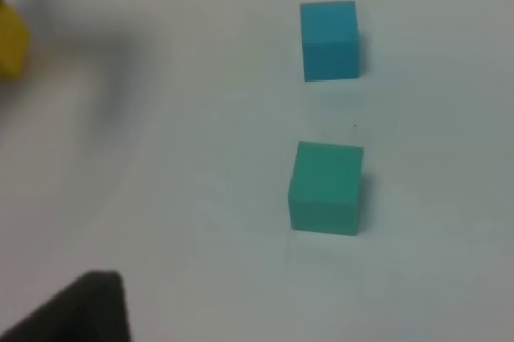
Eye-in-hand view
The answer for where the blue block at pixel (329, 24) is vertically in the image relative to the teal-green cube at pixel (324, 194) is up.
Considering only the image's vertical axis, the way the teal-green cube at pixel (324, 194) lies from the yellow block at pixel (9, 30) is down.
The teal-green cube at pixel (324, 194) sits, compared with the yellow block at pixel (9, 30), to the right in the photo.
Which way the blue block at pixel (329, 24) moves to reach the yellow block at pixel (9, 30), left or right in the image: left.
